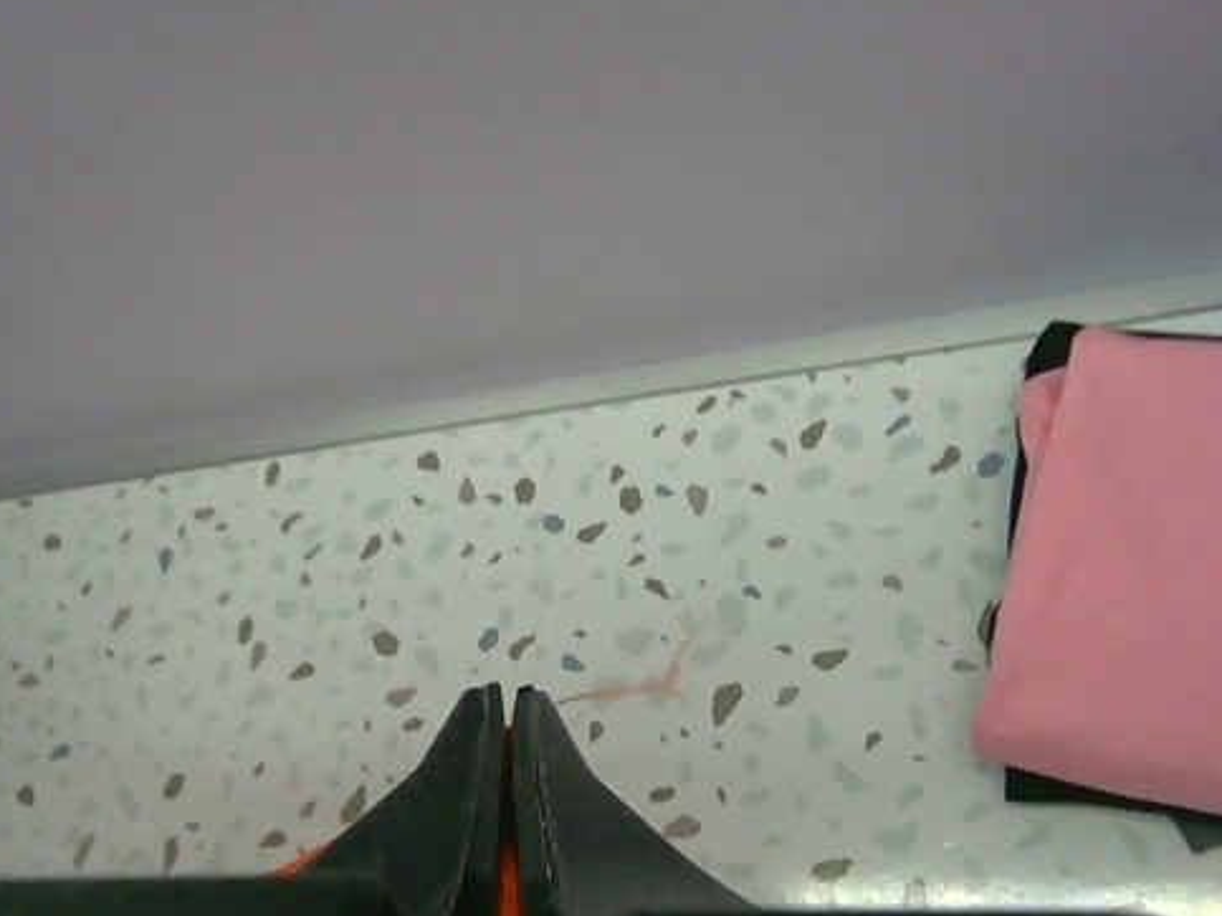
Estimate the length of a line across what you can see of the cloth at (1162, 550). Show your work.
Real size ~ 20.3 cm
Endpoints: (1138, 798), (1184, 342)
Apparent size = sqrt((1184 - 1138)**2 + (798 - 342)**2) = 458 px
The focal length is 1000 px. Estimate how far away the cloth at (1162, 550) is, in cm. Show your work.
Distance from the camera = focal length * real size / apparent size = 1000 * 20.3 / 458 = 44.3 cm
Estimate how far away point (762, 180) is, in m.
0.489
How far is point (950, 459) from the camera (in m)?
0.535
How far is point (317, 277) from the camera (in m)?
0.574
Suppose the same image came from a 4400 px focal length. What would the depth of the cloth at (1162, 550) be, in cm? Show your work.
Distance from the camera = focal length * real size / apparent size = 4400 * 20.3 / 458 = 195.0 cm
